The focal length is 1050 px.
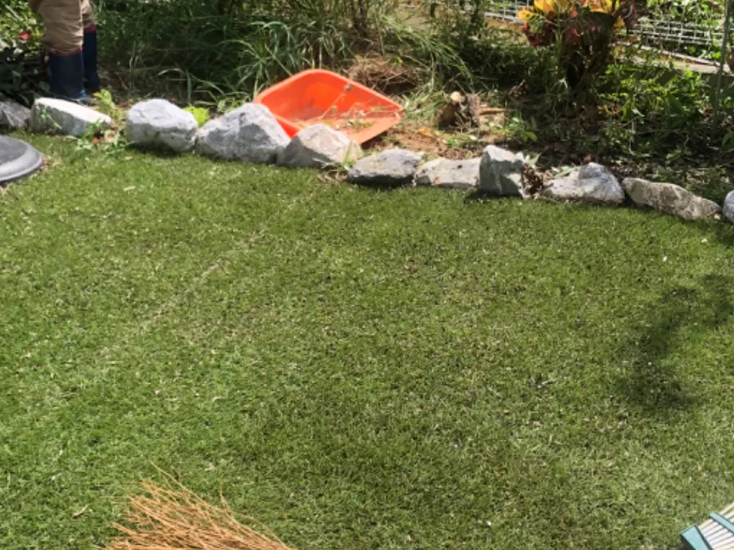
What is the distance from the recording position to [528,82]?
5801mm

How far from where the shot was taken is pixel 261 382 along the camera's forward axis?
10.9ft

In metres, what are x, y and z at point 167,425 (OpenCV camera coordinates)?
(-0.60, 0.45, 3.12)

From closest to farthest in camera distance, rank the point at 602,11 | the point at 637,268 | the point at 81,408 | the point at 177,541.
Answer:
the point at 177,541
the point at 81,408
the point at 637,268
the point at 602,11

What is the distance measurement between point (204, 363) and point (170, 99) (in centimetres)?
279

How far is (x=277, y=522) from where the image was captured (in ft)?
9.01

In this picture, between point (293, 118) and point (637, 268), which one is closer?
point (637, 268)

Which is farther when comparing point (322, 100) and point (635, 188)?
point (322, 100)

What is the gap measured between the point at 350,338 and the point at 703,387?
1.15 metres

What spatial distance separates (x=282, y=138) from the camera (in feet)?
16.4

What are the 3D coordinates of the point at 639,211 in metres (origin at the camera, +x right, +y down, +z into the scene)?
(1.15, -0.27, 4.50)

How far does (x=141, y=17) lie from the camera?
6244 mm

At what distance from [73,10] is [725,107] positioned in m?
3.22

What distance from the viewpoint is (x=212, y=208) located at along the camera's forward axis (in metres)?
4.53

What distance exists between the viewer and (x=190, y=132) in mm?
5073

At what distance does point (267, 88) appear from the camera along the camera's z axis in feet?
18.8

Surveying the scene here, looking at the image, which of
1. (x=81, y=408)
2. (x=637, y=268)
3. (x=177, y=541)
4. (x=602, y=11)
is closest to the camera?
(x=177, y=541)

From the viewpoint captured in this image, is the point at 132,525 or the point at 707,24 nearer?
the point at 132,525

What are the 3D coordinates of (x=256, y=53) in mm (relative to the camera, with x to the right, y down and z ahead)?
(-606, -1213, 5812)

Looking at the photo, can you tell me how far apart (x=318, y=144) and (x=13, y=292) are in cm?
166

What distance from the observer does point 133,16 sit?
6.31 m

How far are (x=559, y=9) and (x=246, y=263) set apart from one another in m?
2.18

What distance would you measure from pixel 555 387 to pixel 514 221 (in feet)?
4.04
